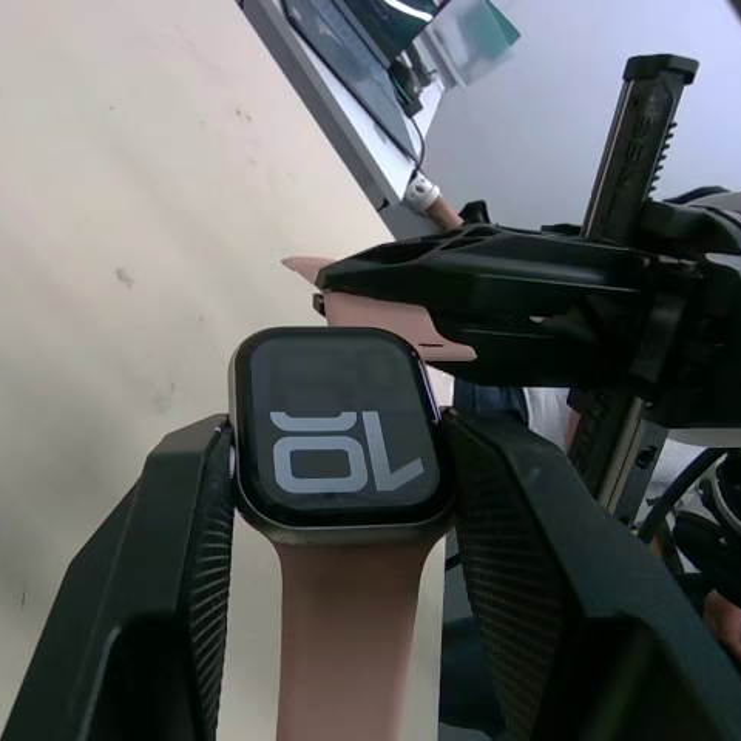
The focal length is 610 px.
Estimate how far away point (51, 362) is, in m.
0.186
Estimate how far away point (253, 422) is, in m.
0.098
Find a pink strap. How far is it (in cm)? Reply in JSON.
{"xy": [348, 595], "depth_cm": 9.3}
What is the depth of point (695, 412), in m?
0.134
